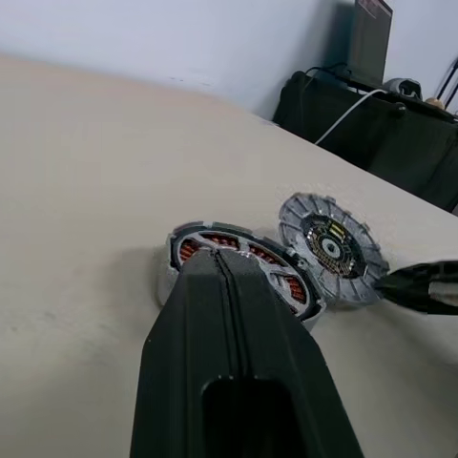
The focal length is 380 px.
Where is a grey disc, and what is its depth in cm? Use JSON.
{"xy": [339, 248], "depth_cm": 27.0}
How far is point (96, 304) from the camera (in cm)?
18.6
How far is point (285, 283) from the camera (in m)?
0.208
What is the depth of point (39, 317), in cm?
16.8
